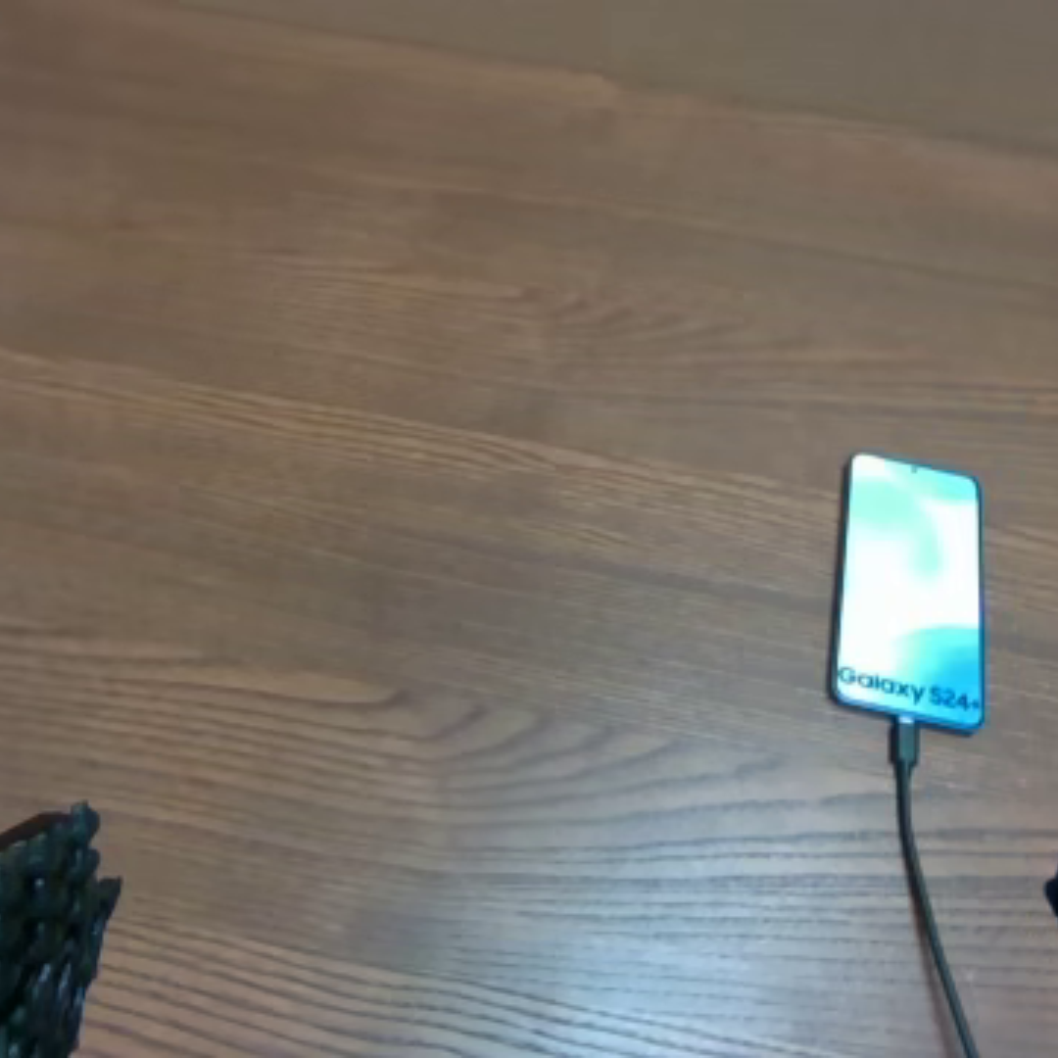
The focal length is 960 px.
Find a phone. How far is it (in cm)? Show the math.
Position in the image: (912, 592)
Endpoints: (839, 592), (983, 592)
Size in the image = 983 - 839 = 144 px
Real size: about 7.8 cm
Distance = focal length * real size / size in the image = 960 * 7.8 / 144 = 52.0 cm
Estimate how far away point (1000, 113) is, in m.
0.726
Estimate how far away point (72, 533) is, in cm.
48.6
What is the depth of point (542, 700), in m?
0.457
